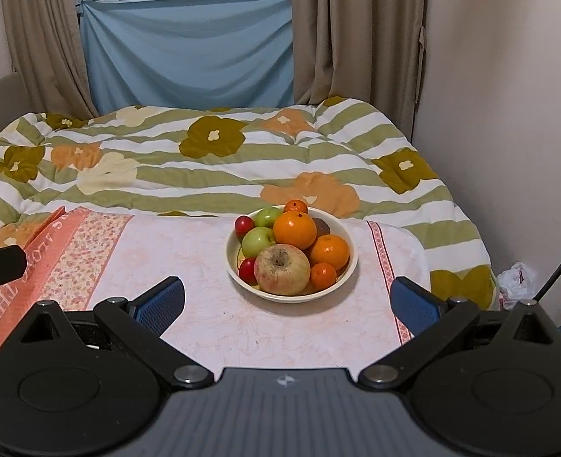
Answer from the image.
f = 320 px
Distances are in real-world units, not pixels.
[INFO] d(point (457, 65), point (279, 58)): 0.88 m
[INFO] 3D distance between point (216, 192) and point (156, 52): 1.03 m
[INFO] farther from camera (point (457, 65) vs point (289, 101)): point (289, 101)
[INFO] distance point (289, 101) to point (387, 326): 1.48 m
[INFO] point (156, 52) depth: 1.41 m
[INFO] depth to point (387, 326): 0.41 m
